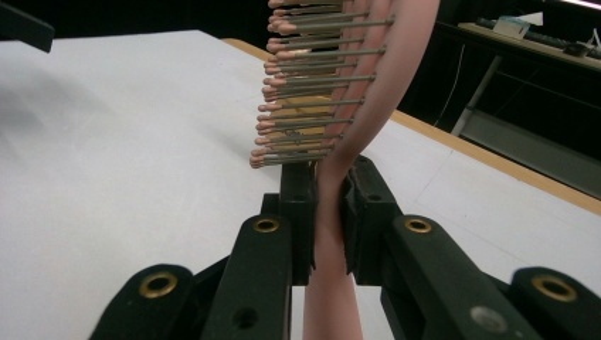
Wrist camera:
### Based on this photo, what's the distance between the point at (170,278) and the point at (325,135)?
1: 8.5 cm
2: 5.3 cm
2: 5.3 cm

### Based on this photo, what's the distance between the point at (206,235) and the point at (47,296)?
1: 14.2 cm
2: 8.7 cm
2: 8.7 cm

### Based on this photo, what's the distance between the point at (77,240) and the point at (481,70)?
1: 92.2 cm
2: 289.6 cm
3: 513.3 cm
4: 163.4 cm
4: 163.4 cm

